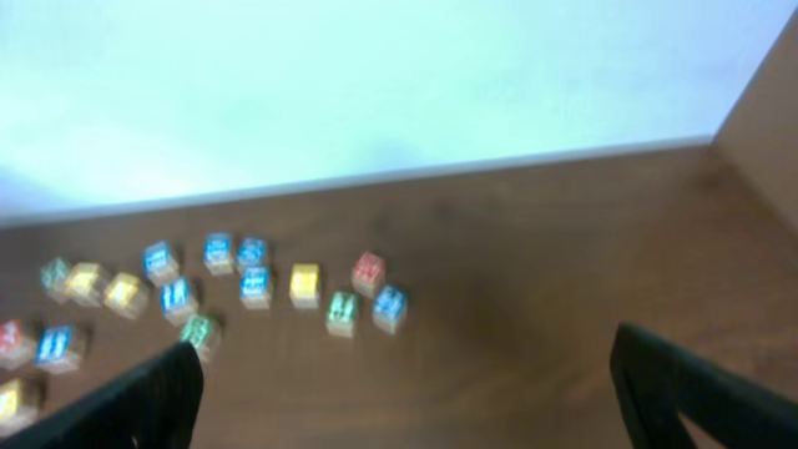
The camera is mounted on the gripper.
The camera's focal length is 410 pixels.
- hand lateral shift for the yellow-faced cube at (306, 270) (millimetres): 112 to the left
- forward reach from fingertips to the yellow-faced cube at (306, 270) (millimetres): 356
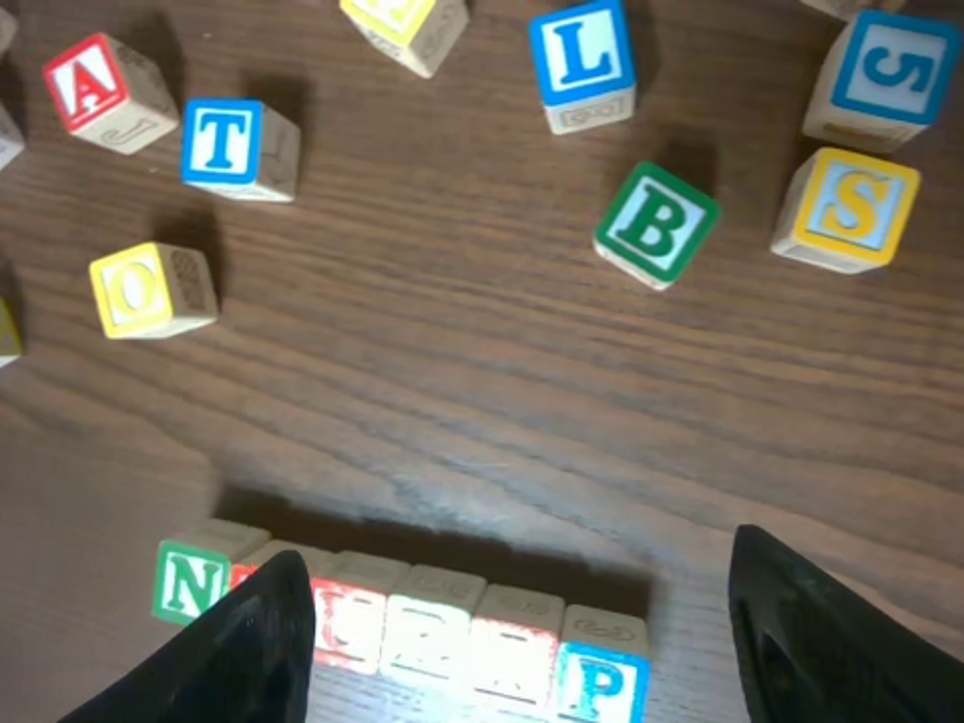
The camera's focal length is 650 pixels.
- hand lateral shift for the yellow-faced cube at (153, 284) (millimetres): 129 to the left
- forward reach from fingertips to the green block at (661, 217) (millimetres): 134
